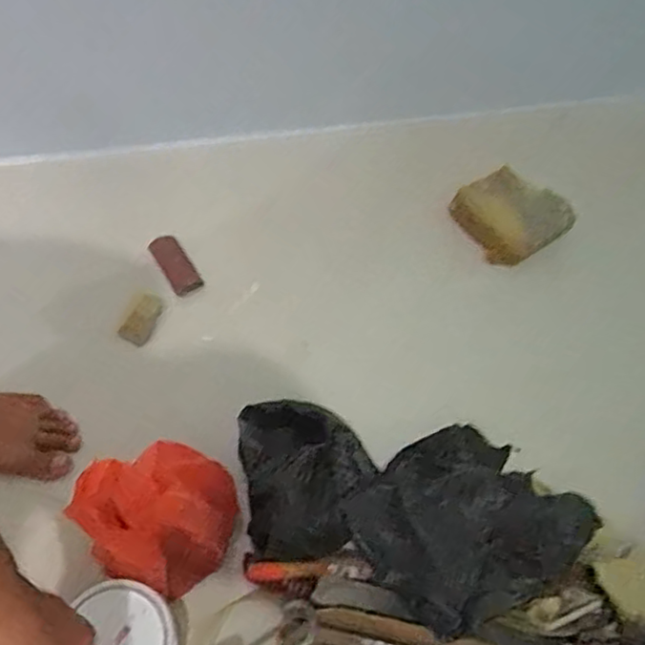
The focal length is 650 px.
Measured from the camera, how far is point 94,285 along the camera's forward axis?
1057mm

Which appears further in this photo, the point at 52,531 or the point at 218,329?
the point at 218,329

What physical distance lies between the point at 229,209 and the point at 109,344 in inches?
11.50

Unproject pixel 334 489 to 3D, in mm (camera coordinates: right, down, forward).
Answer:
(13, 181, 702)

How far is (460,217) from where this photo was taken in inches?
43.22

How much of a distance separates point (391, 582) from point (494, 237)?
23.63 inches

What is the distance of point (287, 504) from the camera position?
68.9 centimetres

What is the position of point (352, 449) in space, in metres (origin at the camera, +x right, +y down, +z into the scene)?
(0.035, 0.147, 0.752)

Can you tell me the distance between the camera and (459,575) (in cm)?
63.6

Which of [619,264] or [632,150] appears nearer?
[632,150]

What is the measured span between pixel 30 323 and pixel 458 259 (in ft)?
2.332

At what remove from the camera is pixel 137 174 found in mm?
1060

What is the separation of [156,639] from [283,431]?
241 mm

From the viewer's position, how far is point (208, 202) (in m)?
1.045

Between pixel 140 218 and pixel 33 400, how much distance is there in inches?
13.49

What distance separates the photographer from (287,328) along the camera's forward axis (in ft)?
3.347

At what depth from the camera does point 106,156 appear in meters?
1.060

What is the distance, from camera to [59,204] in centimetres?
107.4

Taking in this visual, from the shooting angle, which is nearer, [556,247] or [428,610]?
[428,610]

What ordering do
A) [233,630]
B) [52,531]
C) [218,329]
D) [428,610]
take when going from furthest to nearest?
[218,329], [52,531], [233,630], [428,610]

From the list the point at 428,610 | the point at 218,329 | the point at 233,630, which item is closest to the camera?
the point at 428,610

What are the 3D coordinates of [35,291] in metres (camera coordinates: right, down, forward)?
(-0.471, -0.051, 1.069)

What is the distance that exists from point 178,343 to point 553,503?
1.906ft
